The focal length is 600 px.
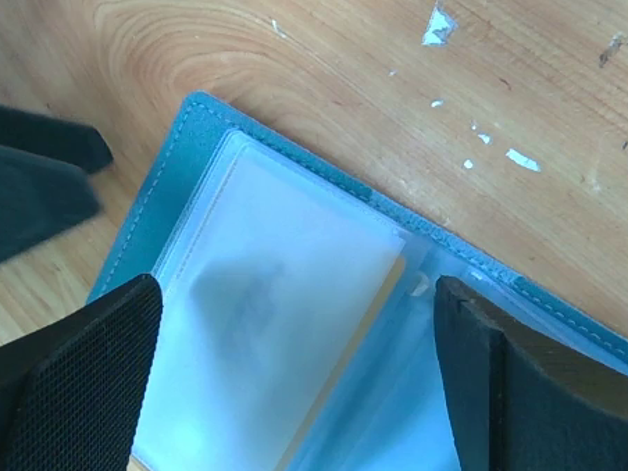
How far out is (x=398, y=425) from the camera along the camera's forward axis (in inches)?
6.13

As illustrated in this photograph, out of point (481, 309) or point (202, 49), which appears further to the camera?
point (202, 49)

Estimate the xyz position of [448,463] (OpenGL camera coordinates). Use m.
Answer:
(0.034, -0.058, -0.152)

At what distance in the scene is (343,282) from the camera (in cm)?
14.9

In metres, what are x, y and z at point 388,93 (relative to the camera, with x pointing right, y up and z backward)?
(0.020, 0.039, -0.161)

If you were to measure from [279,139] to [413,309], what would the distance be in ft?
0.198

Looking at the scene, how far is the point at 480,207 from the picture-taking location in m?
0.152

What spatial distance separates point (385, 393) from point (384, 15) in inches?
3.98

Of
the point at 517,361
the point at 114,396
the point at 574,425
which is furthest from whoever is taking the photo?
the point at 114,396

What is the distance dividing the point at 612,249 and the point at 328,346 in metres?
0.072

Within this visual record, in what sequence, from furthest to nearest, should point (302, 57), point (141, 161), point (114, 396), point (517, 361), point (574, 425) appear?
point (141, 161) > point (302, 57) > point (114, 396) > point (517, 361) > point (574, 425)

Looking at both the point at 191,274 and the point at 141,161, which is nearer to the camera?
the point at 191,274

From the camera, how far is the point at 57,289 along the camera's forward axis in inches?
8.05

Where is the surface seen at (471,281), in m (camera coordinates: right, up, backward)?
(0.040, -0.012, -0.152)

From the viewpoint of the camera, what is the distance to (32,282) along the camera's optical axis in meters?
0.209

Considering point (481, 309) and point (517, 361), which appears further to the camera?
point (481, 309)

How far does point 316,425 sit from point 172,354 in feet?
0.141

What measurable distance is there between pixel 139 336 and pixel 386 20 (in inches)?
4.09

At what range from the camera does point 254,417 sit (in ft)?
0.520

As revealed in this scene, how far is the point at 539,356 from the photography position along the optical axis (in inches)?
3.66

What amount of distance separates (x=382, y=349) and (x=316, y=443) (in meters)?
0.031

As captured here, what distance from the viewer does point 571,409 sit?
0.232 feet

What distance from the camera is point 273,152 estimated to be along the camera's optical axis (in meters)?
0.156
